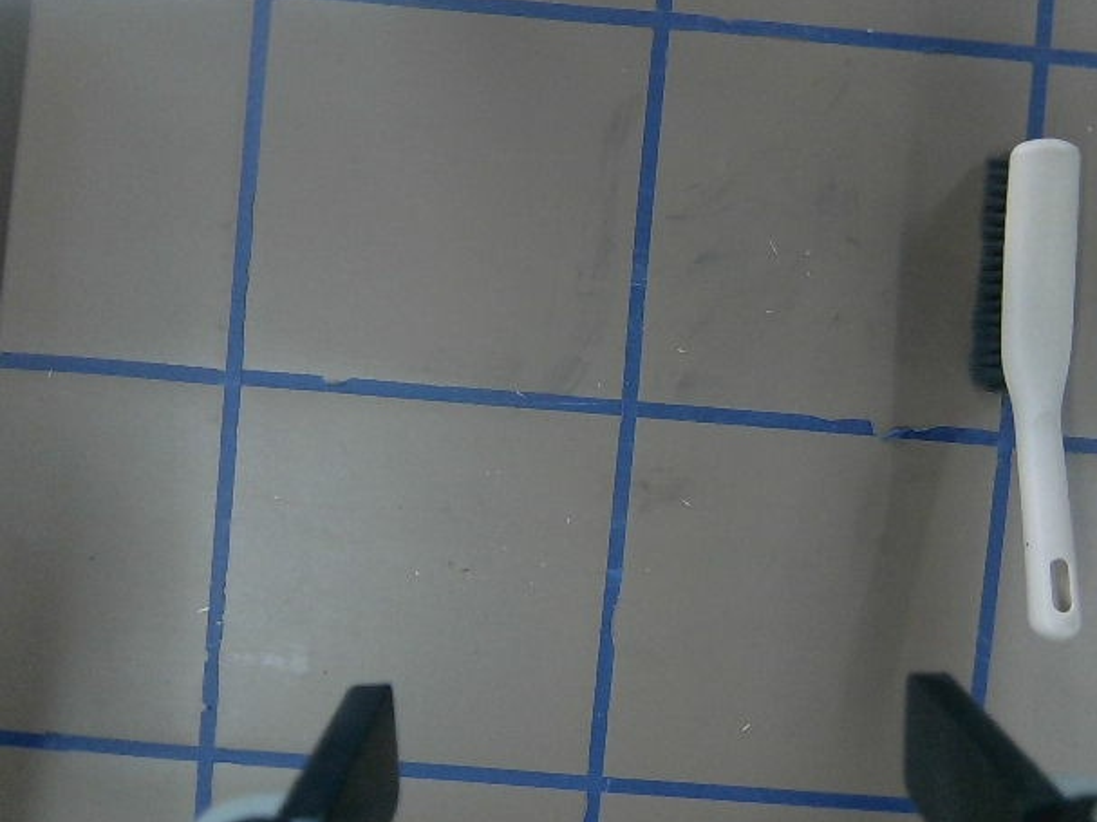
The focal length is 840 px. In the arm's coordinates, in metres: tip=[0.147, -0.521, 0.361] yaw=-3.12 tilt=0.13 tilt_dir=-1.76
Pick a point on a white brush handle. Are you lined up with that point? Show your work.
White brush handle: pixel (1045, 167)
Where the gripper would land: (591, 504)
Offset right in the picture ≈ 0.253 m
Offset up in the picture ≈ 0.188 m
Picture right, in the arm's axes = (cos(yaw), sin(yaw)) = (cos(-3.12), sin(-3.12)) = (-1.000, -0.022)
Picture up, in the arm's axes = (-sin(yaw), cos(yaw)) = (0.022, -1.000)
Move = offset right × picture right + offset up × picture up = 0.253 × (-1.000, -0.022) + 0.188 × (0.022, -1.000) = (-0.249, -0.194) m
Goal = tip + move = (0.147, -0.521) + (-0.249, -0.194) = (-0.102, -0.715) m
Distance to move = √((-0.249)² + (-0.194)²) = 0.316 m
Lined up (within 0.02 m)? 0.316 ≥ 0.02, so no
